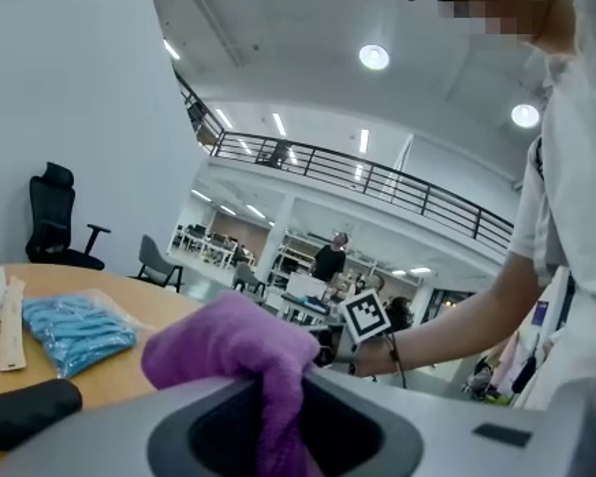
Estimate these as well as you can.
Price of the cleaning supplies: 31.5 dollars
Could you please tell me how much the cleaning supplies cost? The cleaning supplies cost 31.5 dollars.
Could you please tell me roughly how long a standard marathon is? About 42.2 kilometres
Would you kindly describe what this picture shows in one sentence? A purple cloth is held at the gripper near a round wooden table with a plastic bag of blue items on it, while a person in a white top stands close by in a large office with an upper balcony.
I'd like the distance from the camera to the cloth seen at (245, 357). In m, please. 0.08 metres or so.
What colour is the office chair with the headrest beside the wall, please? Black
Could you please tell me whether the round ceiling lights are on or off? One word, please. On
